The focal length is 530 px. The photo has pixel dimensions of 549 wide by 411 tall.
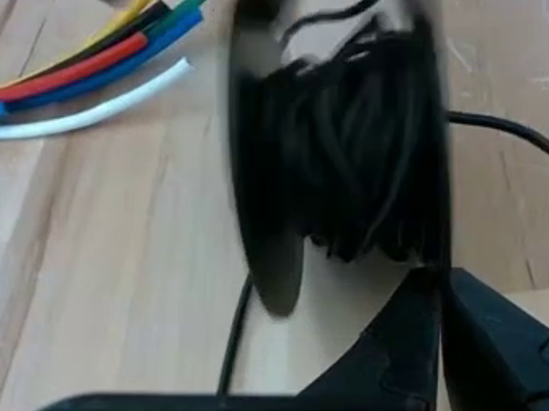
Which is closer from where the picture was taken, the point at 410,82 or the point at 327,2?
the point at 410,82

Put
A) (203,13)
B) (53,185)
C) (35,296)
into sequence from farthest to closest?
1. (203,13)
2. (53,185)
3. (35,296)

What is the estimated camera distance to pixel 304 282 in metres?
0.14

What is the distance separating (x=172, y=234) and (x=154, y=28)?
0.08m

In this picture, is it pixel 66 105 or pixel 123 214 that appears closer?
pixel 123 214

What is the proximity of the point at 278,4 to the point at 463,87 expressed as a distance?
80mm

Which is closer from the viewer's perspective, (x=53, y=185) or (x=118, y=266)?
(x=118, y=266)

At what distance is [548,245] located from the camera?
12.1 centimetres

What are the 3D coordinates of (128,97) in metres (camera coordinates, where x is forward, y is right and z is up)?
(0.184, -0.046, 0.035)

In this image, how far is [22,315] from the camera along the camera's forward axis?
158 millimetres

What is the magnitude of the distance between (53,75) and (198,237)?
3.25 inches

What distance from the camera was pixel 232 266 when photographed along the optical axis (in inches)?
5.74

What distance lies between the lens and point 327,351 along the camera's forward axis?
12.5 cm

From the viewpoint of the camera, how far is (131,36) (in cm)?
19.1

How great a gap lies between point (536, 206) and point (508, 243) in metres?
0.01

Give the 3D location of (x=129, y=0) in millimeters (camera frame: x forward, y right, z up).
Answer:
(231, -58, 84)

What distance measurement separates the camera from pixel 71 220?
0.563ft

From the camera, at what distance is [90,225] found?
16.9cm

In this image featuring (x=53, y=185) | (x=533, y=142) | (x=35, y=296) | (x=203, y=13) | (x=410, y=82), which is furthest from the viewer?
(x=203, y=13)

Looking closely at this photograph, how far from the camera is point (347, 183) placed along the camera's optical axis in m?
0.10

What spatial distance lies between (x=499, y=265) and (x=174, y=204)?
0.09m

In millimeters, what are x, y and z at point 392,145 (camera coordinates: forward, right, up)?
(101, 23, 12)
